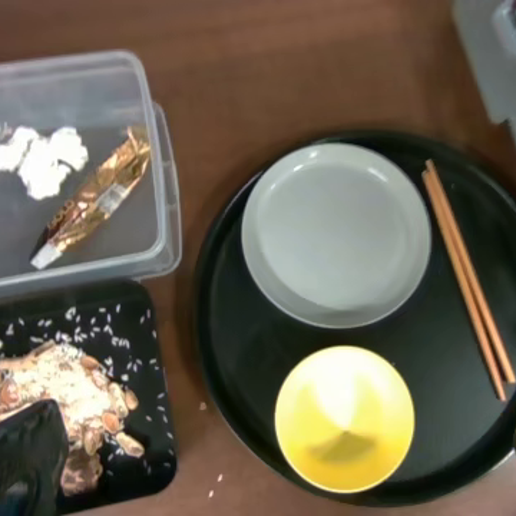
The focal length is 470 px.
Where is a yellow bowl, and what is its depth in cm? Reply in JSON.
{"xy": [343, 407], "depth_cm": 43.8}
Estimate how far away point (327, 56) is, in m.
0.521
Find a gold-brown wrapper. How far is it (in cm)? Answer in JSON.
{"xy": [111, 184], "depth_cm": 45.1}
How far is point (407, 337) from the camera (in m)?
0.461
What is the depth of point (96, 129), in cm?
46.9
